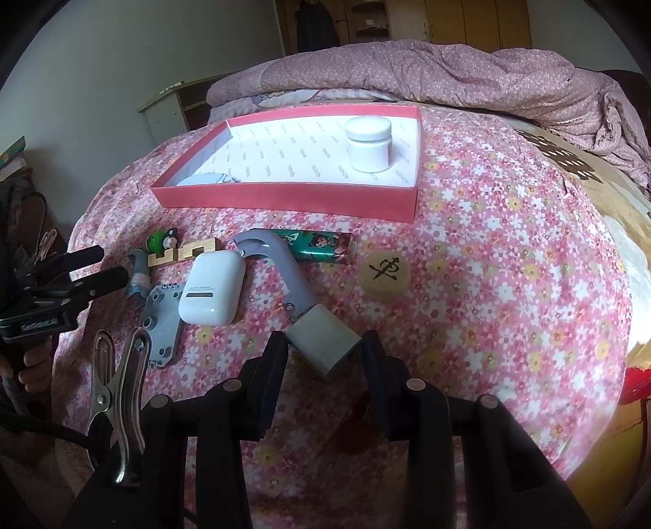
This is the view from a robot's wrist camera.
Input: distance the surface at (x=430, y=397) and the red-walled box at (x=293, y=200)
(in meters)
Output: Around 0.163m.
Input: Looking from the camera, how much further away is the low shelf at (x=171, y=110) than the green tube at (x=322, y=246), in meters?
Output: Around 0.894m.
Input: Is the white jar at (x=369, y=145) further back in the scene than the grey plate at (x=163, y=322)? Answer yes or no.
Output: Yes.
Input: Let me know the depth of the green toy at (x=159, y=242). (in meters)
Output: Around 0.194m.
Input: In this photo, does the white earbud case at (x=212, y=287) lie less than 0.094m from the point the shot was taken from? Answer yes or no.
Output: No.
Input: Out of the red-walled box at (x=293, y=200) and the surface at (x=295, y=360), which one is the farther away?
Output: The red-walled box at (x=293, y=200).
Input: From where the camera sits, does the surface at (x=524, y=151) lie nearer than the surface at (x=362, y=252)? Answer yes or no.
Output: No.
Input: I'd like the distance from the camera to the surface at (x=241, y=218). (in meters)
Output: Around 0.205m.
